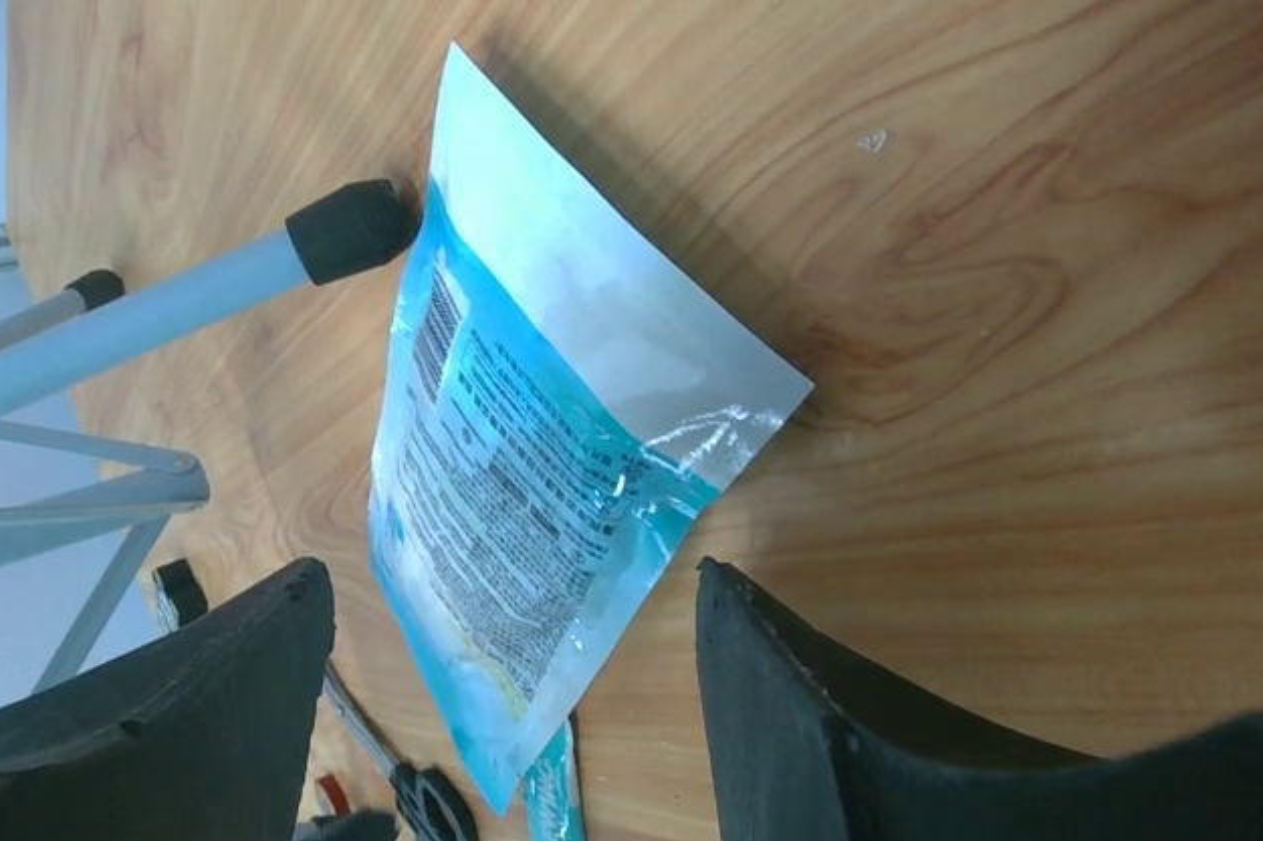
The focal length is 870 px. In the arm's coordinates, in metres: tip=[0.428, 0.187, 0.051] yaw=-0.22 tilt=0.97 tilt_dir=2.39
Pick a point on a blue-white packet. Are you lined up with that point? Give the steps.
Blue-white packet: at (590, 398)
Going straight down, the gripper lands at: (610, 538)
Error right in the image ≈ -0.003 m
Error up in the image ≈ 0.028 m
Image right, in the arm's axes = (cos(yaw), sin(yaw)) = (cos(-0.22), sin(-0.22)) = (0.976, -0.218)
Image up, in the arm's axes = (-sin(yaw), cos(yaw)) = (0.218, 0.976)
Move = error right * image right + error up * image up = -0.003 * (0.976, -0.218) + 0.028 * (0.218, 0.976) = (0.003, 0.028) m
New position = tip + move = (0.428, 0.187) + (0.003, 0.028) = (0.431, 0.215) m
Distance to move = sqrt(0.003^2 + 0.028^2) = 0.028 m
Lined up (within 0.02 m)? 0.028 >= 0.02, so no
